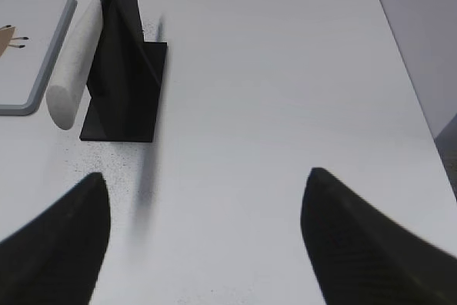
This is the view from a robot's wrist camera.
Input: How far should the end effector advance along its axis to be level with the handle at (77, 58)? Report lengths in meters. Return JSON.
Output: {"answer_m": 0.17}
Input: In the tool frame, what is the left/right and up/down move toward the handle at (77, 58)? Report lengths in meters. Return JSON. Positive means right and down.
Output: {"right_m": -0.09, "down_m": 0.00}
